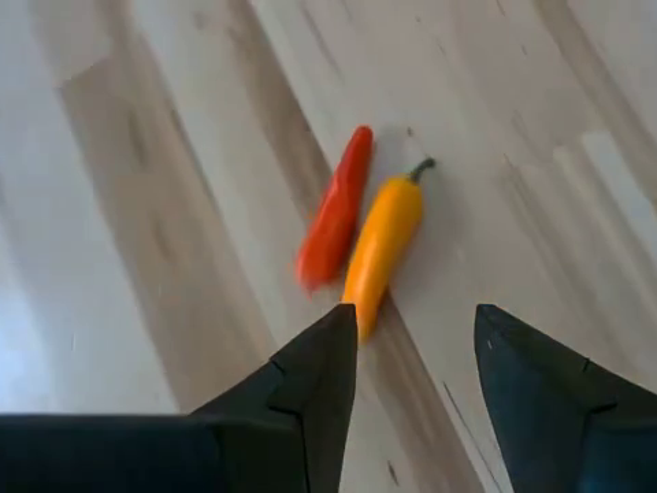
How far must the arm move sideways so the gripper is aligned with the small orange pepper at pixel [381, 247], in centimeters? Answer in JSON. Positive means left.
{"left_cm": 1.0}

Could you tell me the side and height adjustment to line the gripper up with the red pepper at pixel [334, 225], in centimeters? Answer in JSON. Count left and up as positive.
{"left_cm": 2.6, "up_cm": 1.2}

Relative to the claw's center line in the wrist camera, how far up or down is the small orange pepper at pixel [381, 247], in centimeters? Answer in JSON. Positive means up.
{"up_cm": 0.7}

What advance is still needed to bring the fingertips level with the red pepper at pixel [334, 225], in centimeters? Answer in JSON.
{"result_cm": 4.9}

